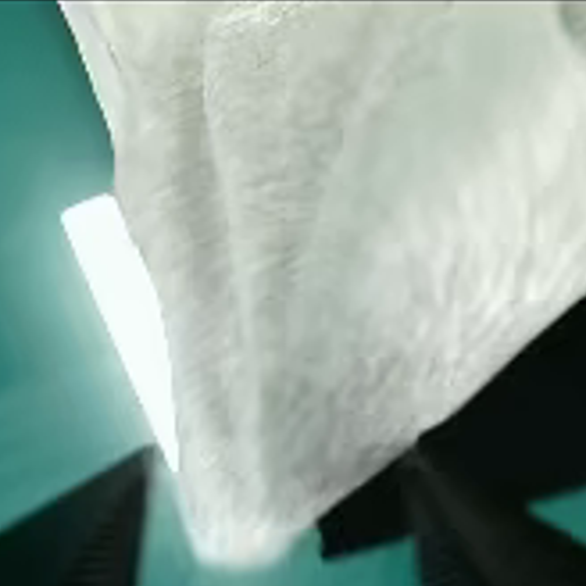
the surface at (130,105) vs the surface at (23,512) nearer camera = surface at (130,105)
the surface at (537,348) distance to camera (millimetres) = 309
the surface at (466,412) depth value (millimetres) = 316
